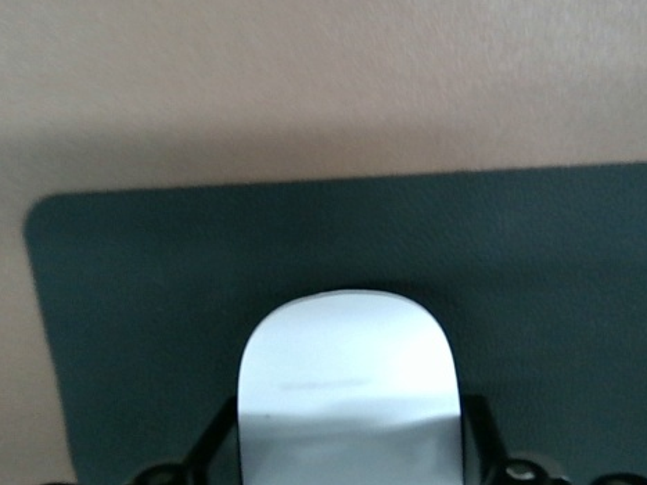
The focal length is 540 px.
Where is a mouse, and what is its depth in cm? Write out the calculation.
Position in the image: (348, 410)
Opposite edges: (239, 424), (461, 413)
Size in pixels = sqrt((461 - 239)**2 + (424 - 413)**2) = 222 px
Actual size ~ 5.9 cm
Depth = focal length * actual size / size in pixels = 540 * 5.9 / 222 = 14.4 cm
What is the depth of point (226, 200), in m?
0.144
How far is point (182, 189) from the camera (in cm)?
14.2
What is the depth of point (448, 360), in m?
0.142
